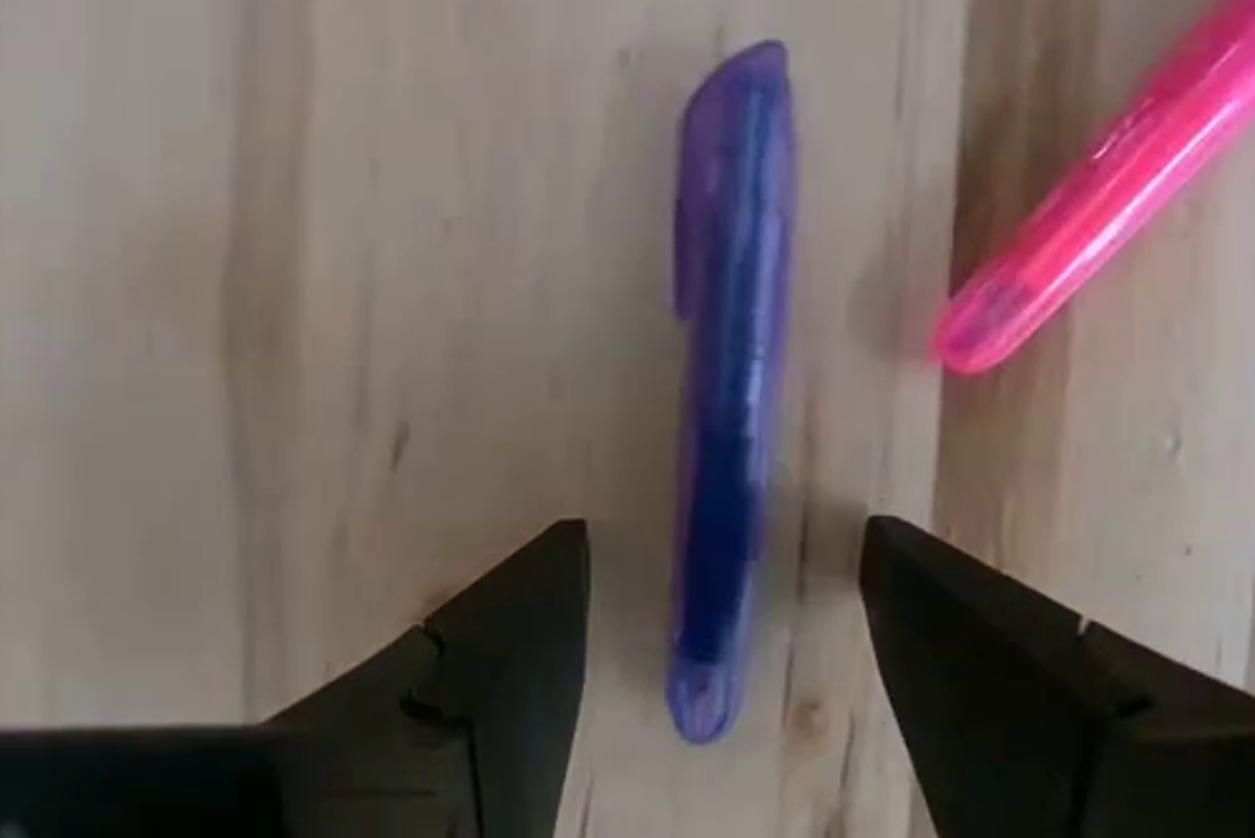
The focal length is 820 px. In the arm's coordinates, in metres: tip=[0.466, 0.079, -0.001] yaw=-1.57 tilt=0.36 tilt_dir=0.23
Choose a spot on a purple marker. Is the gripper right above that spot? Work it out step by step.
Purple marker: at (735, 388)
Going straight down, the gripper lands at: (737, 549)
Error right in the picture ≈ -0.001 m
Error up in the picture ≈ 0.021 m
Picture right, in the arm's axes = (cos(yaw), sin(yaw)) = (cos(-1.57), sin(-1.57)) = (0.001, -1.000)
Picture up, in the arm's axes = (-sin(yaw), cos(yaw)) = (1.000, 0.001)
Move = error right × picture right + error up × picture up = -0.001 × (0.001, -1.000) + 0.021 × (1.000, 0.001) = (0.021, 0.001) m
New position = tip + move = (0.466, 0.079) + (0.021, 0.001) = (0.487, 0.080) m
Length of the move = √(0.021² + 0.001²) = 0.021 m
Lined up (within 0.02 m)? 0.021 ≥ 0.02, so no
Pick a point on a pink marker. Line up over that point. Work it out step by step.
Pink marker: at (1148, 162)
Going straight down, the gripper lands at: (737, 549)
Error right in the picture ≈ 0.050 m
Error up in the picture ≈ 0.049 m
Picture right, in the arm's axes = (cos(yaw), sin(yaw)) = (cos(-1.57), sin(-1.57)) = (0.001, -1.000)
Picture up, in the arm's axes = (-sin(yaw), cos(yaw)) = (1.000, 0.001)
Move = error right × picture right + error up × picture up = 0.050 × (0.001, -1.000) + 0.049 × (1.000, 0.001) = (0.049, -0.050) m
New position = tip + move = (0.466, 0.079) + (0.049, -0.050) = (0.515, 0.029) m
Length of the move = √(0.049² + (-0.050)²) = 0.070 m
Lined up to begin with (within 0.02 m)? 0.070 ≥ 0.02, so no
